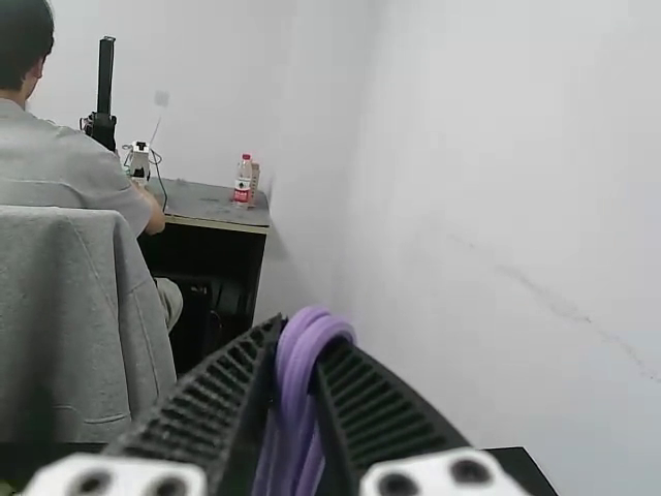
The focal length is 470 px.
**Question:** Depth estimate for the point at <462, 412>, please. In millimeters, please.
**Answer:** 886 millimeters

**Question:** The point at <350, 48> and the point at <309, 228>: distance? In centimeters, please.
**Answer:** 73.5 centimeters

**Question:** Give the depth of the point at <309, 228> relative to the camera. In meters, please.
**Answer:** 2.007 meters

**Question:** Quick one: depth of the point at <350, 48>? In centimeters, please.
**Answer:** 179.1 centimeters

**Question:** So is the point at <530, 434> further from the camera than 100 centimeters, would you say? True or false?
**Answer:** False

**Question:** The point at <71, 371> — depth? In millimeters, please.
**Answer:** 761 millimeters

